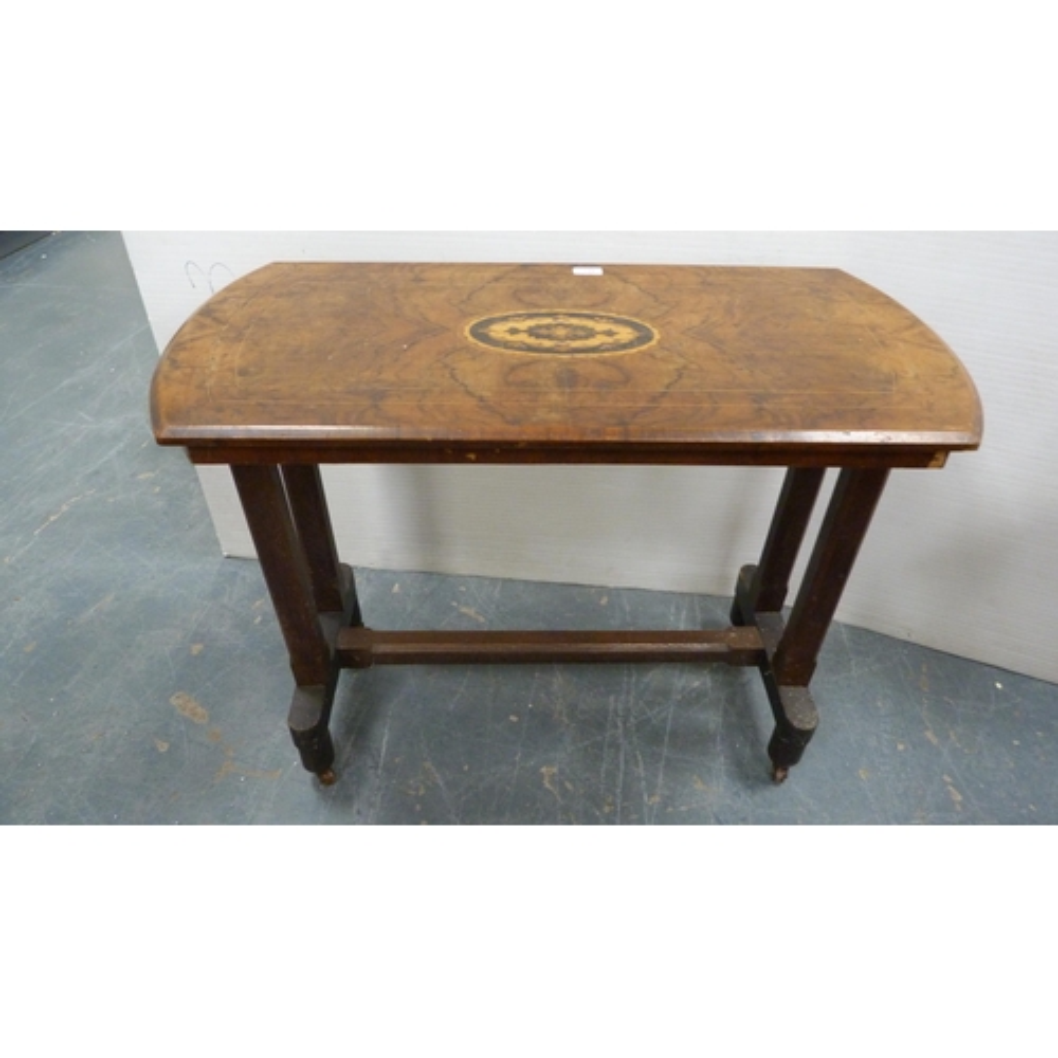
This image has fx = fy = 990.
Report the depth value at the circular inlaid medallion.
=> Approximately 1.17 metres.
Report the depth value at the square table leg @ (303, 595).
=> Approximately 1.33 metres.
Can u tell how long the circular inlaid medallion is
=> Approximately 0.22 metres.
